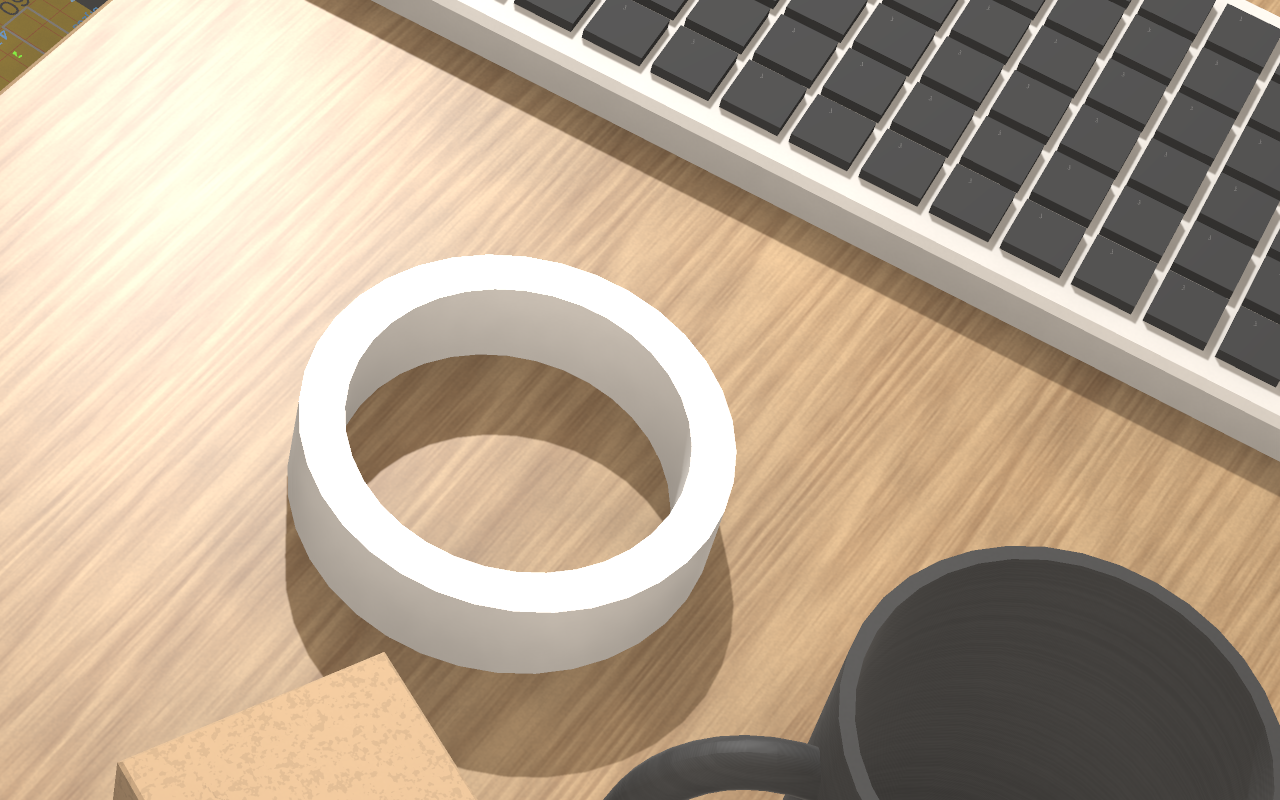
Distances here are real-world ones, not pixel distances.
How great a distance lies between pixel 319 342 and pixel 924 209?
6.25 inches

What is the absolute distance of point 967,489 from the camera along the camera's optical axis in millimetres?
734

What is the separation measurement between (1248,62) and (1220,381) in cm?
10.6

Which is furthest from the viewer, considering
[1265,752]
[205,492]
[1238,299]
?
[1238,299]

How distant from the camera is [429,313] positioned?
0.710 m

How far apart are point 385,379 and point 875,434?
0.114 m

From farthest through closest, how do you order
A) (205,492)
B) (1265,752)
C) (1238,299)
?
(1238,299) → (205,492) → (1265,752)

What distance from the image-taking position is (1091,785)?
64.3 cm

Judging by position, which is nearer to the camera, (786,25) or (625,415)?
(625,415)

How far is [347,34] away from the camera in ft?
2.569

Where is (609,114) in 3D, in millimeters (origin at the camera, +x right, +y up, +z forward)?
(-7, 70, 778)

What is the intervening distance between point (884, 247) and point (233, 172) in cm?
15.6

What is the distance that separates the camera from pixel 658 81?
2.539ft

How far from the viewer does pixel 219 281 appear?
729 mm

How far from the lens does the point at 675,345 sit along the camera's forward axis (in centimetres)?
71.2

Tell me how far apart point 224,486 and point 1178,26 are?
28.3cm

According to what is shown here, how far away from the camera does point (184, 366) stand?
71.3cm

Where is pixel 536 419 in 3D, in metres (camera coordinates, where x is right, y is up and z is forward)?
(-0.023, -0.004, 0.723)

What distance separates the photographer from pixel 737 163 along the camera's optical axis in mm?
769

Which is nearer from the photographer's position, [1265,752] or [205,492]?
[1265,752]

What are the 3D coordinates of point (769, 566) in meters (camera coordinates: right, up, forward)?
(0.029, -0.037, 0.710)

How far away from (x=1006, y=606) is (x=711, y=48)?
21.8cm
